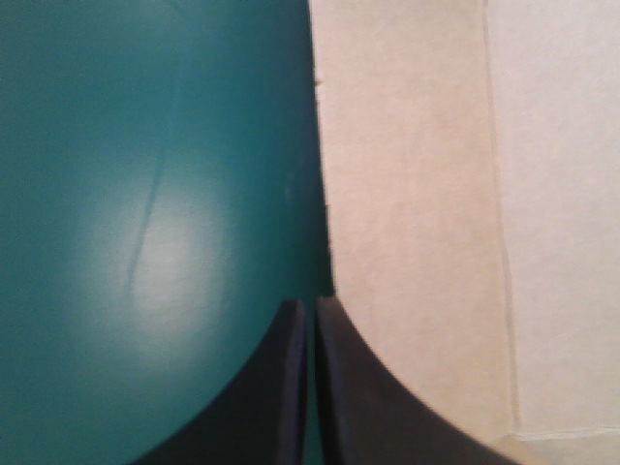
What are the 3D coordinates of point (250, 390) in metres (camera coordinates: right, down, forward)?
(-0.009, 0.029, 0.077)

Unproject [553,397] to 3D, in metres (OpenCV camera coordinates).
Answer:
(0.122, 0.093, 0.238)

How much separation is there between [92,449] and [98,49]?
218 mm

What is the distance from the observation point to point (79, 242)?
26.4cm

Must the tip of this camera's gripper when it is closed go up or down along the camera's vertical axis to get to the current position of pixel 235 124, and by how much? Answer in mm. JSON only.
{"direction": "up", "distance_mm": 77}

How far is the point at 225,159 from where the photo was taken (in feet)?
0.845

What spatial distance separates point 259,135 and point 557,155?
15.1 centimetres

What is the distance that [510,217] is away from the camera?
0.241 meters

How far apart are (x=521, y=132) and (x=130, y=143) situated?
205 mm

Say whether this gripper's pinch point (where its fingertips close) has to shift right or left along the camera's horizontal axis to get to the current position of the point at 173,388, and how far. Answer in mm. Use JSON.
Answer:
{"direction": "left", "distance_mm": 72}

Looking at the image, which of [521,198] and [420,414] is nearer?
[420,414]

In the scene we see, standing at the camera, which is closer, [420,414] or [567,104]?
[420,414]

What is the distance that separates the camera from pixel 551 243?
0.785ft

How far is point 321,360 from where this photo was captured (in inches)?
3.83

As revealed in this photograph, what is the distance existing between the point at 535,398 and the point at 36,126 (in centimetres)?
29.9

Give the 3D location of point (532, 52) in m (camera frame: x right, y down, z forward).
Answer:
(0.113, -0.078, 0.241)

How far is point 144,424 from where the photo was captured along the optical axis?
259mm

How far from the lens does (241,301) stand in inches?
10.05

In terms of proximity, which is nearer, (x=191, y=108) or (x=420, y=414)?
(x=420, y=414)

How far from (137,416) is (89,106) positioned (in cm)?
17.0

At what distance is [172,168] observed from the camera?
0.260 meters

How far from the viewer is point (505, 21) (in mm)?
242

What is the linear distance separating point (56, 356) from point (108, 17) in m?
0.188

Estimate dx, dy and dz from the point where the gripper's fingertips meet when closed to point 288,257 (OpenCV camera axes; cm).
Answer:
(-1.1, -0.6, 13.3)

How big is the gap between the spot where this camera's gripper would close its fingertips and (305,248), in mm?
132
